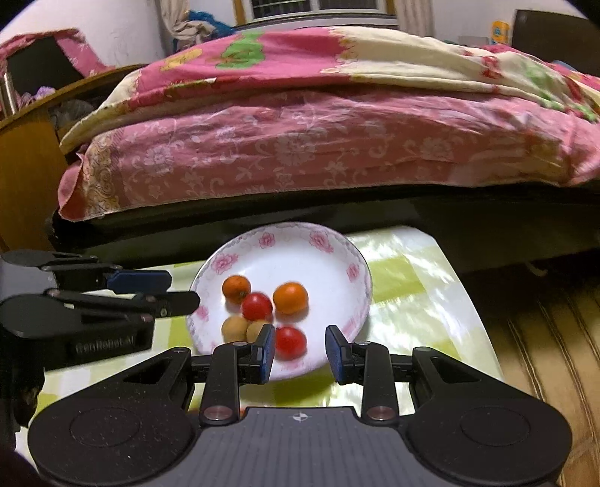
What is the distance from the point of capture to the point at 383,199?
1.006 feet

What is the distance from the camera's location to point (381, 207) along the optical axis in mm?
313

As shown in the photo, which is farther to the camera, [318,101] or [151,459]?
[318,101]

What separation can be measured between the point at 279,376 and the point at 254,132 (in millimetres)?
242

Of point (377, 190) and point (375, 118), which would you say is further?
point (377, 190)

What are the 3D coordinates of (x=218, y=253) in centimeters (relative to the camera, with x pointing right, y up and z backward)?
(-9.5, 1.3, -30.6)

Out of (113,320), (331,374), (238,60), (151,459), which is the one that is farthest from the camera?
(238,60)

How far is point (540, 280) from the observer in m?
0.558

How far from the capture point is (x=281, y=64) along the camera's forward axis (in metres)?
0.293

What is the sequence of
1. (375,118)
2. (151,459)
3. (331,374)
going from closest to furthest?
(151,459) → (331,374) → (375,118)

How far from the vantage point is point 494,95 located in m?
0.263

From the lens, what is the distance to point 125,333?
4.64 inches

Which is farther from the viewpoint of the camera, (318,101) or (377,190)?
(377,190)

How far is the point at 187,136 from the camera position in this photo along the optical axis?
0.911ft

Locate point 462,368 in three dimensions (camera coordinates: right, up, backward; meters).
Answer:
(0.050, -0.032, -0.072)

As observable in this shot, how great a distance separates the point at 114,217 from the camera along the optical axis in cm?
33.1

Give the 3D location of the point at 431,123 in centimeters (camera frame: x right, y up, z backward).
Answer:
(14.3, 15.8, -25.7)

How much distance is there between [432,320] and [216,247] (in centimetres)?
26.5

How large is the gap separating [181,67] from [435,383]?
18.19 inches

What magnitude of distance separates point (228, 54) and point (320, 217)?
0.917ft

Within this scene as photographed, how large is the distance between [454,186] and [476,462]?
337mm

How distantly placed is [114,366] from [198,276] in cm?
15.0

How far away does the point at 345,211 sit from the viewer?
31.6 cm
